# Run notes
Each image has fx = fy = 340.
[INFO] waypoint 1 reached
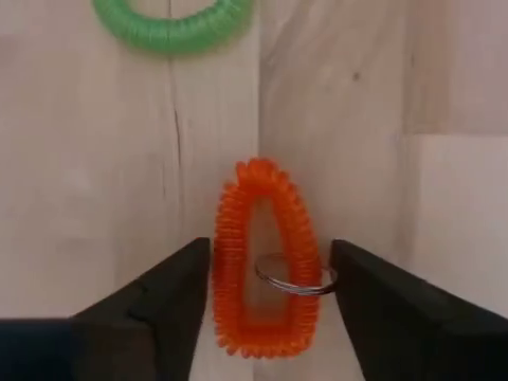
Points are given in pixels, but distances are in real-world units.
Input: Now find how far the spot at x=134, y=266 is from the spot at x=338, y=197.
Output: I'd say 7.1 centimetres.
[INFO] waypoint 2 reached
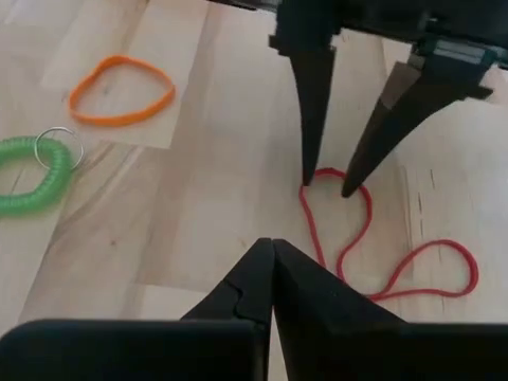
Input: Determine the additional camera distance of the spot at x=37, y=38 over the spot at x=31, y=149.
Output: Just about 4.9 centimetres.
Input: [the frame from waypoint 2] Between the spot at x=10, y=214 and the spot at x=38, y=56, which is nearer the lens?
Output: It's the spot at x=10, y=214.
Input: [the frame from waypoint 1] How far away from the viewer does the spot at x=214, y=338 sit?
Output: About 11.3 centimetres from the camera.
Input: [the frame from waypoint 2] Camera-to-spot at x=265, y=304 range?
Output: 6.4 centimetres, roughly.
